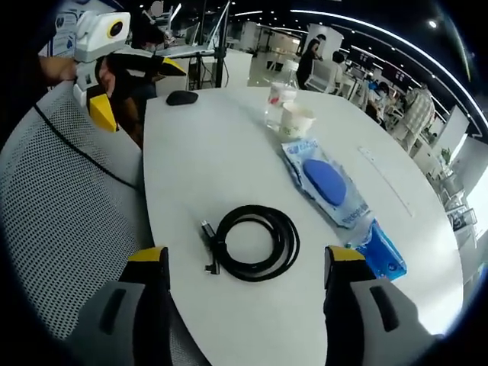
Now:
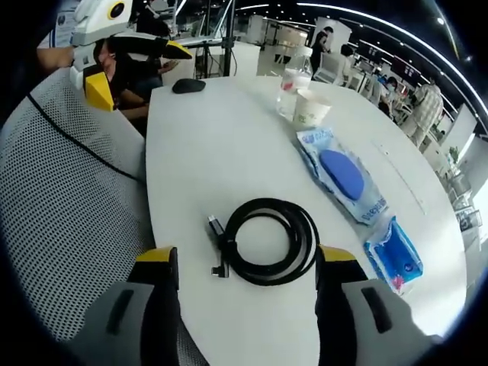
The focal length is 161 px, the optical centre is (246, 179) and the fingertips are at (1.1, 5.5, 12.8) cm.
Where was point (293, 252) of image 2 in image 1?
[276, 252]
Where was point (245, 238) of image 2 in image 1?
[234, 240]
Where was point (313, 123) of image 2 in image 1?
[298, 134]
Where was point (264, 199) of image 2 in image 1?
[250, 206]
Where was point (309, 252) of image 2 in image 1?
[292, 253]
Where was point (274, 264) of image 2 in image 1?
[260, 263]
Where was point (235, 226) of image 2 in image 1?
[225, 230]
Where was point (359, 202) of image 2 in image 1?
[340, 207]
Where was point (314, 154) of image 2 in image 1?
[298, 164]
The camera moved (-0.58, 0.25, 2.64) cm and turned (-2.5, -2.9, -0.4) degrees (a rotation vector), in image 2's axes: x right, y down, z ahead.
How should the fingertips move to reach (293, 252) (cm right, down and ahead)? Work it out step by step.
In image 1: (276, 252)
Lens distortion: too large to triangulate
Depth ≈ 16.5 cm
Right of the camera ≈ 5.3 cm
Down from the camera ≈ 8.2 cm
From the fingertips = (right, down, depth) − fingertips = (5.3, 8.2, 16.5) − (1.1, 5.5, 12.8) = (4.2, 2.7, 3.7) cm
Between the fingers? no
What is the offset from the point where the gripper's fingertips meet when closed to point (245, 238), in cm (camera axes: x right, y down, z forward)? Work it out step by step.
In image 1: (234, 240)
Lens distortion: small
With the camera's turn undone = (234, 240) rotated by (2.5, 2.9, 0.4) degrees = (242, 232)
Shift in y = 232 − 238 = -6 px, too small to triangulate
Depth ≈ 17.6 cm
Right of the camera ≈ -0.1 cm
Down from the camera ≈ 6.8 cm
From the fingertips = (right, down, depth) − fingertips = (-0.1, 6.8, 17.6) − (1.1, 5.5, 12.8) = (-1.2, 1.3, 4.8) cm
Between the fingers? no
